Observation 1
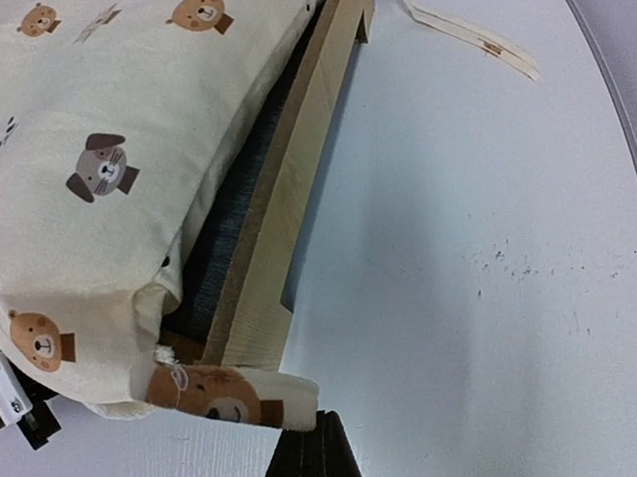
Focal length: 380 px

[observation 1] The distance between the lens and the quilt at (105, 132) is 14.1 centimeters.
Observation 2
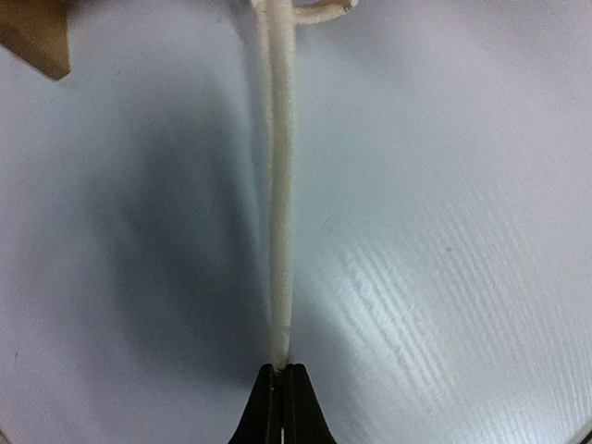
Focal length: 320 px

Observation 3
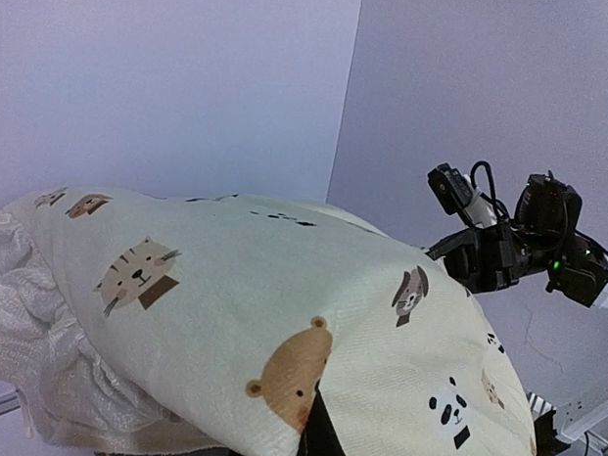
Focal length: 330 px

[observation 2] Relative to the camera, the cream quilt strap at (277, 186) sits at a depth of 10.0 centimeters.
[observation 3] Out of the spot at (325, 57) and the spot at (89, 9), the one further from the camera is the spot at (325, 57).
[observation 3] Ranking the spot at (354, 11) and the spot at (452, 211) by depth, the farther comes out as the spot at (354, 11).
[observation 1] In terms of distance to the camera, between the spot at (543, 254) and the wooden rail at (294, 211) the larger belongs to the spot at (543, 254).
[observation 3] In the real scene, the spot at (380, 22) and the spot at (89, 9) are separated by 61.0 centimeters, point to point.
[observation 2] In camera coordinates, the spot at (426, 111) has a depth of 10.2 centimeters.
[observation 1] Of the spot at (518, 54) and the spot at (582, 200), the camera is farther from the spot at (518, 54).
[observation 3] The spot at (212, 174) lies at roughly 63.3 centimeters from the camera.
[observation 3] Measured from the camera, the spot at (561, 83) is 44.3 centimeters away.
